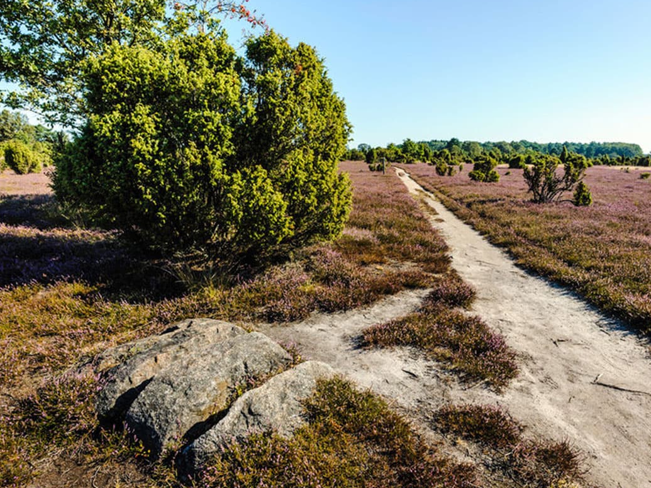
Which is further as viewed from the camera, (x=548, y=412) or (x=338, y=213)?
(x=338, y=213)

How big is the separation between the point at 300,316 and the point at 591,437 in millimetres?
5220

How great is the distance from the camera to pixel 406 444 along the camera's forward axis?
366cm

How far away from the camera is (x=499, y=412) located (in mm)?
4193

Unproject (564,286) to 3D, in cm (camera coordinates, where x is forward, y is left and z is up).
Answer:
(889, -719, -127)

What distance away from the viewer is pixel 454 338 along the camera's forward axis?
6046 mm

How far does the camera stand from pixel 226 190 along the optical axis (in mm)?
6890

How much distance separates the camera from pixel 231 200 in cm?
678

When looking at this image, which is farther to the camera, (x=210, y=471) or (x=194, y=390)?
(x=194, y=390)

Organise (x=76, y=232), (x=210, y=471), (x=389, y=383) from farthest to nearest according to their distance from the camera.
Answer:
(x=76, y=232), (x=389, y=383), (x=210, y=471)

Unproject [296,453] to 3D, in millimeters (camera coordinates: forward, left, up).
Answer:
(3311, 305, -2263)

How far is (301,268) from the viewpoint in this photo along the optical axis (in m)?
9.57

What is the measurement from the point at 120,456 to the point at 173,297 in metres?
4.27

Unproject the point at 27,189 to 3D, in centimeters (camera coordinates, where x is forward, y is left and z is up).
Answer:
(2564, 2410, 442)

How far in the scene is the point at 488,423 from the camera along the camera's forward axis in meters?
3.98

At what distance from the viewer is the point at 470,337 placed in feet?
19.8

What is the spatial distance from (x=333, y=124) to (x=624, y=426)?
8.44 meters

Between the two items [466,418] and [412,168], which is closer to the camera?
[466,418]

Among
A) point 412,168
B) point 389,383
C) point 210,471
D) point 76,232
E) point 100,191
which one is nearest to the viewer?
point 210,471

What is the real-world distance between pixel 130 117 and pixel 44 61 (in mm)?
11502

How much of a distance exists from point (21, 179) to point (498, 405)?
46803 mm

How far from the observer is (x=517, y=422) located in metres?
4.09

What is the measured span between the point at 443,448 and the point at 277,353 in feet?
8.62
